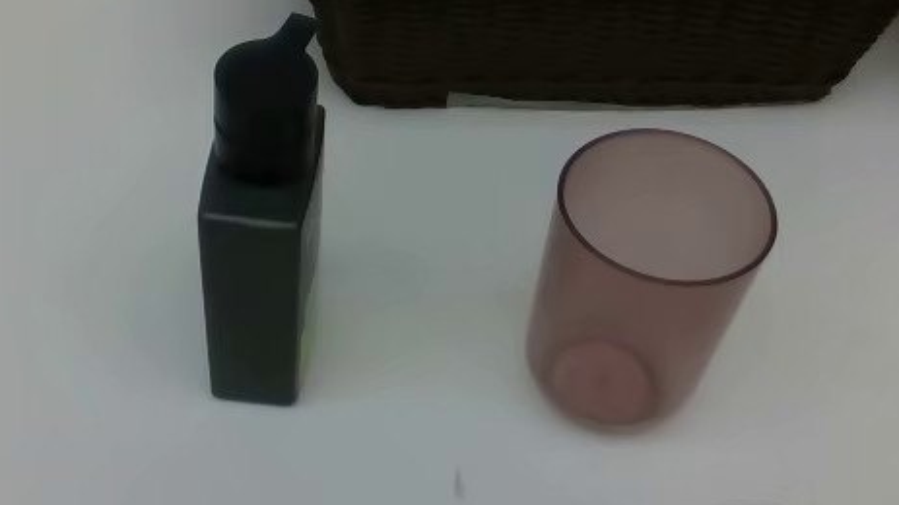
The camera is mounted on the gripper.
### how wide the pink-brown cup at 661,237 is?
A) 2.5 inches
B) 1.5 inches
A) 2.5 inches

